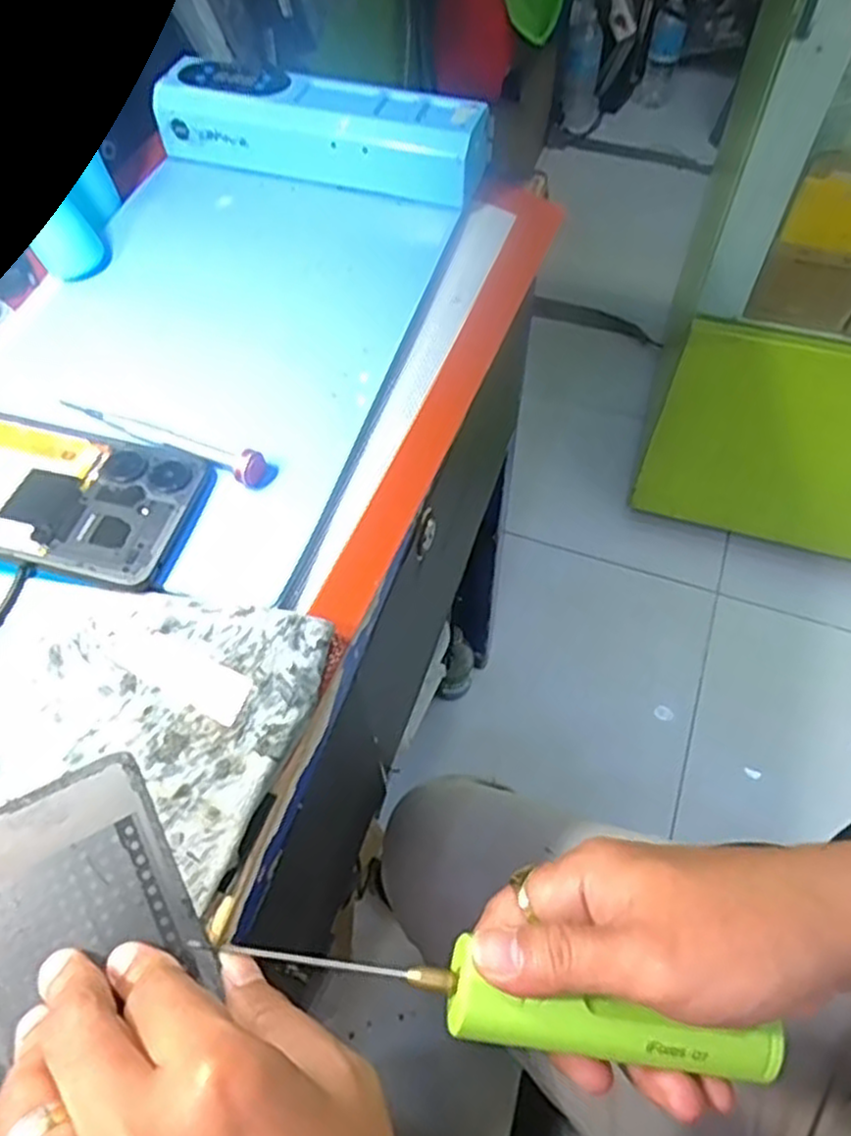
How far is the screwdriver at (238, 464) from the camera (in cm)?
37.0
